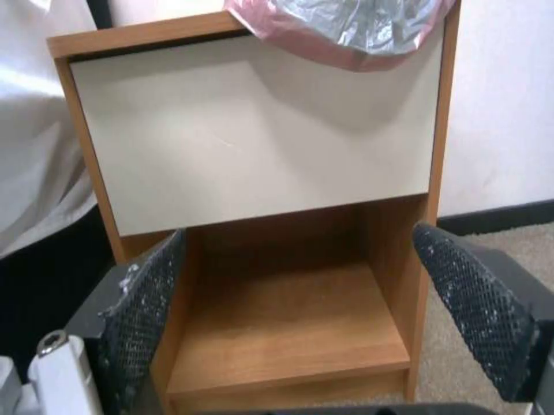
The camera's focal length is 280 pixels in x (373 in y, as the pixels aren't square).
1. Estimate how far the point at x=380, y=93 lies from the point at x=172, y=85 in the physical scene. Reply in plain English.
Looks like 21.9 centimeters.
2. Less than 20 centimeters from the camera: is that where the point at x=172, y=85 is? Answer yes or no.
No.
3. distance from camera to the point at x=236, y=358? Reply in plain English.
I'd estimate 46.8 centimeters.
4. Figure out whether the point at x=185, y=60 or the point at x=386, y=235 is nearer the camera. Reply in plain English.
The point at x=185, y=60 sits closer.
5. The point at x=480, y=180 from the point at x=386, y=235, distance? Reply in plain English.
39.6 centimeters
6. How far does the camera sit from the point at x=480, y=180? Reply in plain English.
Around 70.4 centimeters.
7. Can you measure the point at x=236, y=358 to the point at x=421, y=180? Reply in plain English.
It's about 34.7 centimeters.
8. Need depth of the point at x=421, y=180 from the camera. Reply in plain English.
Close to 33.4 centimeters.
